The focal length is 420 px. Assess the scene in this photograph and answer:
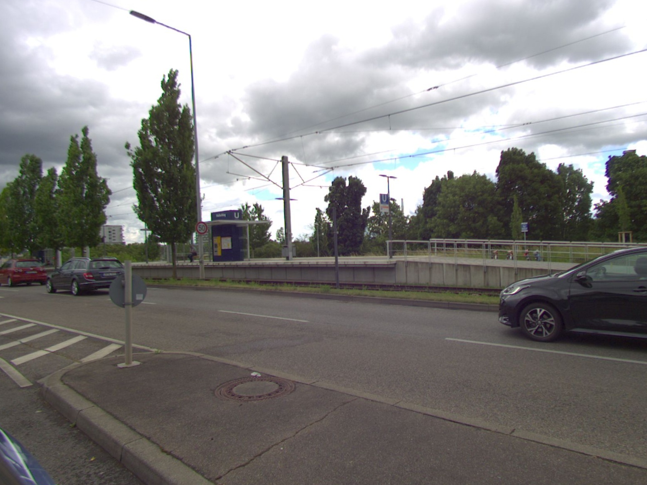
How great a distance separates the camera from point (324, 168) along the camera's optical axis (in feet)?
95.1

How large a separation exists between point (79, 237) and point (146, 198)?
33.8 ft

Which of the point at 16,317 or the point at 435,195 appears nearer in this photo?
the point at 16,317

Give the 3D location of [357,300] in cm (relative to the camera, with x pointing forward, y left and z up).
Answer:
(1202, -99, -162)

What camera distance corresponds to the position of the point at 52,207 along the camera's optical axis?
103ft

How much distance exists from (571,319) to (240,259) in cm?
2583

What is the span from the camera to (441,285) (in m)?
17.4

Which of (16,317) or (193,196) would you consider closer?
(16,317)

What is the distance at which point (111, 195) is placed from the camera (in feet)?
98.4

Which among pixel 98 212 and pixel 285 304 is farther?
pixel 98 212

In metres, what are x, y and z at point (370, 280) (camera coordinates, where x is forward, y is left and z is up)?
(19.93, -2.31, -1.80)

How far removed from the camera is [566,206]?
39991 mm

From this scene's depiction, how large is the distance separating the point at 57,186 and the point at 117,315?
2709 centimetres

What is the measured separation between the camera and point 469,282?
55.0 ft

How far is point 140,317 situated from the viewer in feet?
33.6

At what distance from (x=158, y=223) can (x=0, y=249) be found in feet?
108

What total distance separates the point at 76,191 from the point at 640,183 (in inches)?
1684

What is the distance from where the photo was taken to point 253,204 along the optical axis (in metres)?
49.5

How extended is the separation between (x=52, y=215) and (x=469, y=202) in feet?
112

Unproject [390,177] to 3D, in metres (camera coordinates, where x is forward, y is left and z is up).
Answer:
(21.58, -3.52, 3.27)

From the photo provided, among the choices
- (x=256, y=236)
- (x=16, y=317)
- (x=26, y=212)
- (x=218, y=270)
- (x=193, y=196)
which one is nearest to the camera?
(x=16, y=317)

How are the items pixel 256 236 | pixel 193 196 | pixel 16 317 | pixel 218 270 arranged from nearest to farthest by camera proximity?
pixel 16 317
pixel 193 196
pixel 218 270
pixel 256 236

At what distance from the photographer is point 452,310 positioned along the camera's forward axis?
9.84 m
